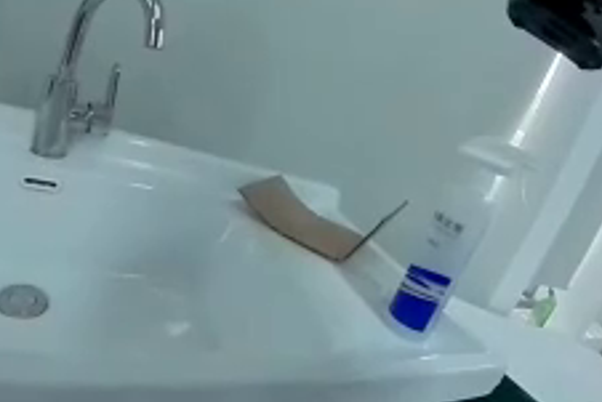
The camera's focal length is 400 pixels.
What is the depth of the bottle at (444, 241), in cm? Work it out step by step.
True size ≈ 23.2 cm
Opposite edges: (397, 321), (503, 145)
Size in pixels = sqrt((503 - 397)^2 + (321 - 145)^2) = 205 px
Depth = focal length * true size / size in pixels = 400 * 23.2 / 205 = 45.3 cm
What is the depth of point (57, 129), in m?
0.467
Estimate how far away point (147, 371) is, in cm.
23.6
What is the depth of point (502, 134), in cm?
130.6
